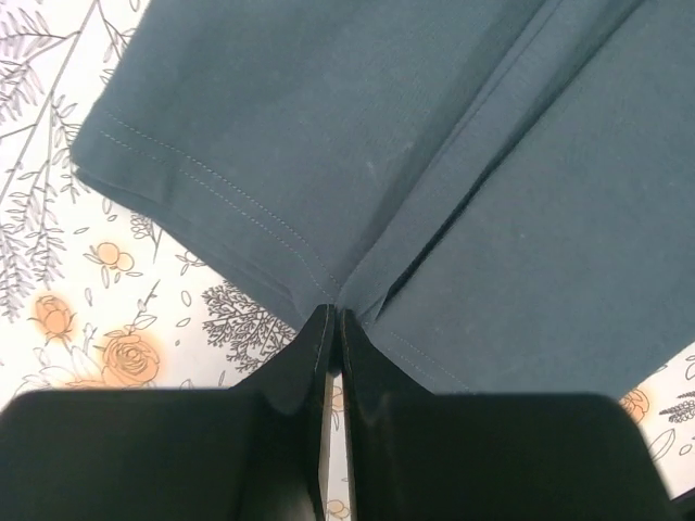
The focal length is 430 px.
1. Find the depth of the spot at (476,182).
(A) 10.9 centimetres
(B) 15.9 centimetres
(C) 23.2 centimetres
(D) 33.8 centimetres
(B) 15.9 centimetres
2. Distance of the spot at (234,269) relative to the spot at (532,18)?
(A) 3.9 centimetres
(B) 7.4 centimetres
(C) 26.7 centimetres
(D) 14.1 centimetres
(D) 14.1 centimetres
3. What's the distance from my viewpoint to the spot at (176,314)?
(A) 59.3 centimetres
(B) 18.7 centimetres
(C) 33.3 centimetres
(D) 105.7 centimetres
(B) 18.7 centimetres
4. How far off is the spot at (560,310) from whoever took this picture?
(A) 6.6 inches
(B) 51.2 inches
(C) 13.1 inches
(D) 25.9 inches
(A) 6.6 inches
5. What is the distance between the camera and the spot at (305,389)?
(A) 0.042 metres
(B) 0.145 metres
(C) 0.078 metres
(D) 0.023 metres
(C) 0.078 metres
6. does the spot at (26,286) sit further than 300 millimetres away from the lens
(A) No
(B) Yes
(A) No
